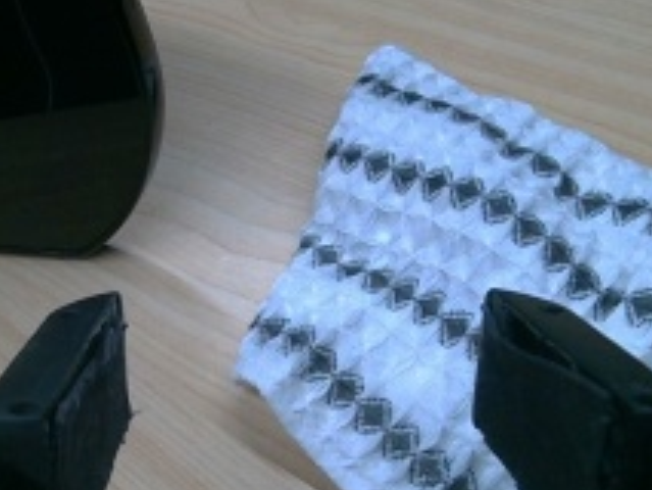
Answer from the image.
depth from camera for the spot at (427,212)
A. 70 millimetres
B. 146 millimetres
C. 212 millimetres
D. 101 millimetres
C
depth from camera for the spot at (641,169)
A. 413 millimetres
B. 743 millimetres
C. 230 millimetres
C
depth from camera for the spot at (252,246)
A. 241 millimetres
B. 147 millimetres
A
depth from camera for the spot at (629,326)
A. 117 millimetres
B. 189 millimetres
B
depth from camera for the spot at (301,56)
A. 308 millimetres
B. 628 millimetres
A
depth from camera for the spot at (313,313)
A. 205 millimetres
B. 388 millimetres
A
